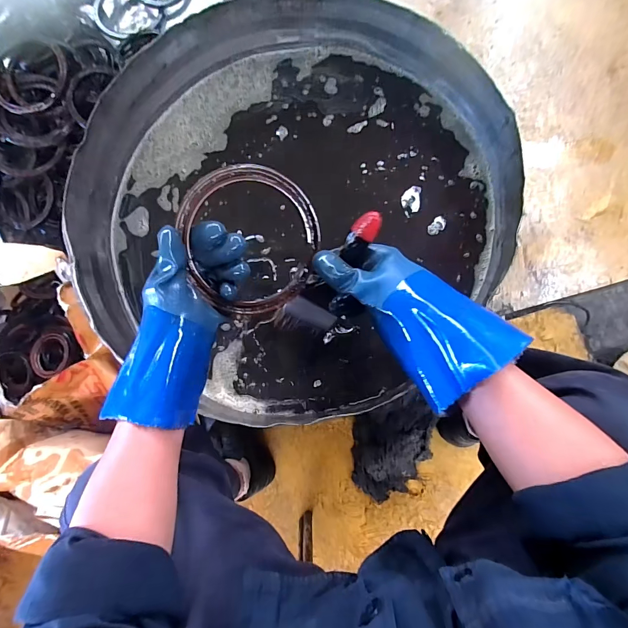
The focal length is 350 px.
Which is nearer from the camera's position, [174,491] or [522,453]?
[522,453]

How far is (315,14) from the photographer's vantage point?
0.490 meters

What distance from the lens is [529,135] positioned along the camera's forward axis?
795 mm

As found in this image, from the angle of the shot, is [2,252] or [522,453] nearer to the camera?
[522,453]

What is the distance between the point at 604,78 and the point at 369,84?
0.615 metres

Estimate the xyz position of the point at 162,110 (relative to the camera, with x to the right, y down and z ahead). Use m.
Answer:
(-0.228, -0.301, 0.531)

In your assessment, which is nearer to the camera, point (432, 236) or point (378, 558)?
point (378, 558)

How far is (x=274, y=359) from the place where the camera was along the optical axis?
478mm

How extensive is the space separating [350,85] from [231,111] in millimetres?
179

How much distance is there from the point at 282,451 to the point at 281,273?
431 millimetres

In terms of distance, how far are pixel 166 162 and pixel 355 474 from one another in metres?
0.663

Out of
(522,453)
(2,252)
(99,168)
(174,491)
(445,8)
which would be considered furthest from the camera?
(445,8)

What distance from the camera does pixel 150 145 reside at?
533 mm

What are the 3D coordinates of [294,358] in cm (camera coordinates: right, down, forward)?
(-2.7, 6.2, 47.6)

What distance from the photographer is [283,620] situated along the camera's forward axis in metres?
0.357

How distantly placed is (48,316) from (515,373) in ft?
2.570

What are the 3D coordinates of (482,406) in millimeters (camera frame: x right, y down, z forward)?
(145, 81, 301)

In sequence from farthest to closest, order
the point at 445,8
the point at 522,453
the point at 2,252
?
the point at 445,8
the point at 2,252
the point at 522,453

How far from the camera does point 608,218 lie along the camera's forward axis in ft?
2.421

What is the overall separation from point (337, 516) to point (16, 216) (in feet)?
3.128

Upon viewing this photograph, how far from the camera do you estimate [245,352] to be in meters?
0.482

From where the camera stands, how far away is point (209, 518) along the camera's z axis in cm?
35.8

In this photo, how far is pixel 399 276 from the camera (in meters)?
0.347
